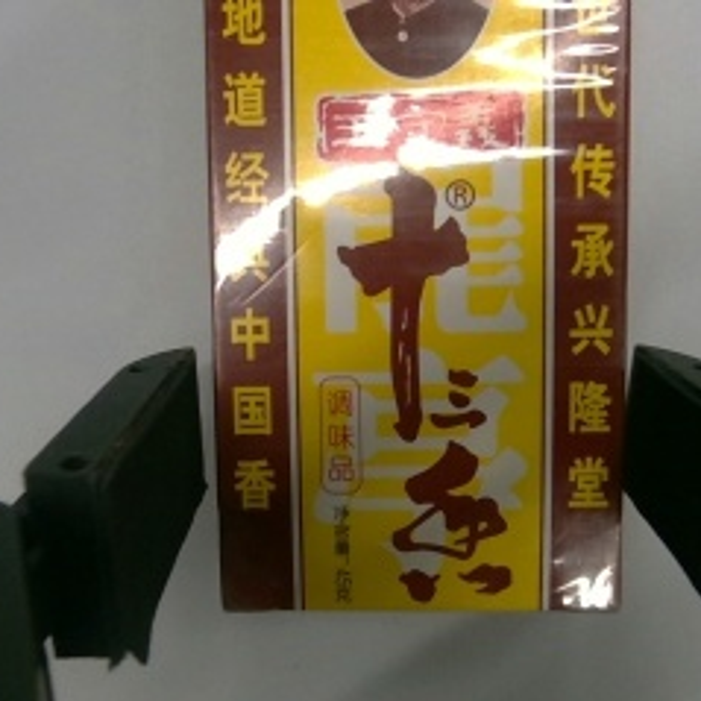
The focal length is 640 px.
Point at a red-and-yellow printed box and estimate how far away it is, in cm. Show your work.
Position in the image: (417, 118)
Edge pixels: (215, 305), (623, 305)
Span in the image = 623 - 215 = 408 px
Physical span: about 5.3 cm
Depth = focal length * physical span / span in the image = 640 * 5.3 / 408 = 8.3 cm
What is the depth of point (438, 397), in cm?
9.1
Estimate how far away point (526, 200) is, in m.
0.088
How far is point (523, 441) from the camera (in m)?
0.091
